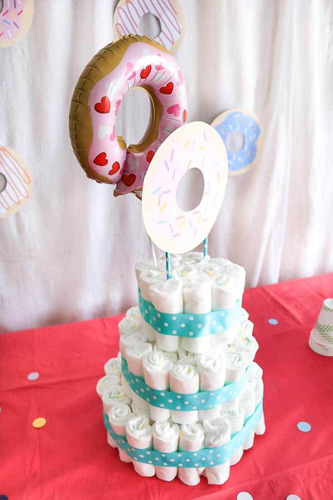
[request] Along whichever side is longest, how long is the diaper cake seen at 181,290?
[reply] 650 mm
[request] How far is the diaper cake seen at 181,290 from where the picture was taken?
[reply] 913 mm
